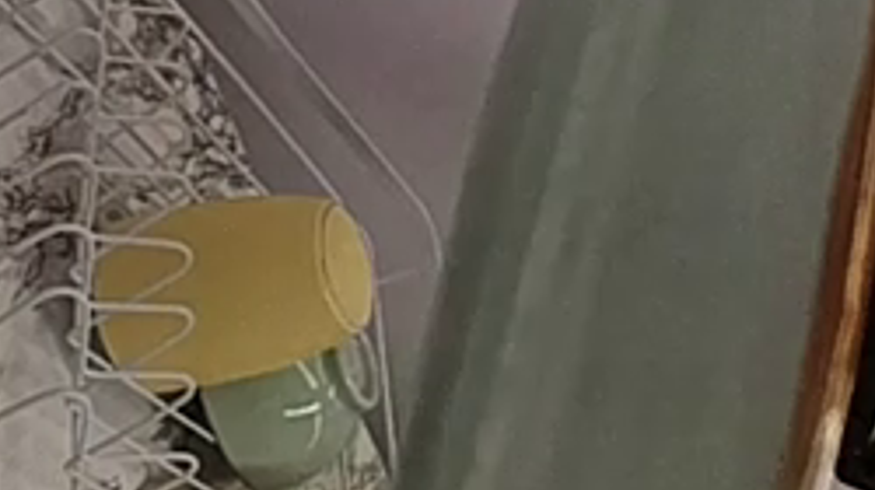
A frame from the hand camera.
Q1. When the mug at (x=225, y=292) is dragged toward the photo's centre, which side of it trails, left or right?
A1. left

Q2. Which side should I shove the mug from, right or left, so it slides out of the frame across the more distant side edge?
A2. left

